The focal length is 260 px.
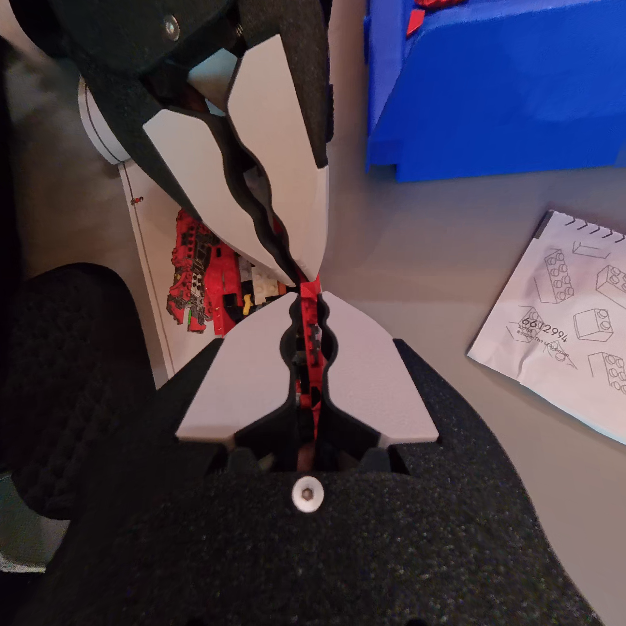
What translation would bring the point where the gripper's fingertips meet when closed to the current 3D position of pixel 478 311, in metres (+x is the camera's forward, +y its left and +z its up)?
(0.011, -0.099, -0.009)

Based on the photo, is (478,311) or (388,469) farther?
(478,311)

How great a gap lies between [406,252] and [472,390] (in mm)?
91

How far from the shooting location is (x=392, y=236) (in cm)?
16.6

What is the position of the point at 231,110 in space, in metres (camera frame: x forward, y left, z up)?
(0.098, 0.030, 0.076)

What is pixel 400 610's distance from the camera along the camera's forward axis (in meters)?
0.04

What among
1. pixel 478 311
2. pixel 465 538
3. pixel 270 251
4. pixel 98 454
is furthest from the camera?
pixel 98 454

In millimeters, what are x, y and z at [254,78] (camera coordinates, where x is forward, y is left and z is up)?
(92, 21, 82)

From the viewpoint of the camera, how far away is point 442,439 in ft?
0.21

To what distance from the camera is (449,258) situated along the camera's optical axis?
0.16 m

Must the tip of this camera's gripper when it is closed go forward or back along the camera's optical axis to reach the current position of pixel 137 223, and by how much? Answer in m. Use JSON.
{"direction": "forward", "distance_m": 0.059}

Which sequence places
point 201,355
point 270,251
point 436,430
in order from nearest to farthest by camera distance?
1. point 436,430
2. point 201,355
3. point 270,251

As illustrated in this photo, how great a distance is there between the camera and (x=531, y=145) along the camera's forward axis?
0.401ft

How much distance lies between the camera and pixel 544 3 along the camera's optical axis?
0.199ft

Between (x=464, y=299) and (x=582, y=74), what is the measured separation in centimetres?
10.0

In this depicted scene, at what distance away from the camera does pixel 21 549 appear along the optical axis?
0.875 ft

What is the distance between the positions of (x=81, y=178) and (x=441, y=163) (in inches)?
10.67

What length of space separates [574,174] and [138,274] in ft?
0.95

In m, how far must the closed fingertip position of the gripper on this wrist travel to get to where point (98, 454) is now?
0.19

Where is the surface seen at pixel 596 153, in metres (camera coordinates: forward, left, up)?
(0.129, -0.140, 0.078)

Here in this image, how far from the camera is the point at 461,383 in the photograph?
155mm

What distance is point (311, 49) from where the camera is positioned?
0.280 ft

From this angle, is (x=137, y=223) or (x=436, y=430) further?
(x=137, y=223)

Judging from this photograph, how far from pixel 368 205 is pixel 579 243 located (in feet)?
0.38

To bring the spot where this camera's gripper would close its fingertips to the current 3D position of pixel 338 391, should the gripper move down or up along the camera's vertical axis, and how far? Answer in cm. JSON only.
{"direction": "down", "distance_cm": 3.2}

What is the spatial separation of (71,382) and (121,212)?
0.435ft

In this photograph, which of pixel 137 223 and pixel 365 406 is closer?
pixel 365 406
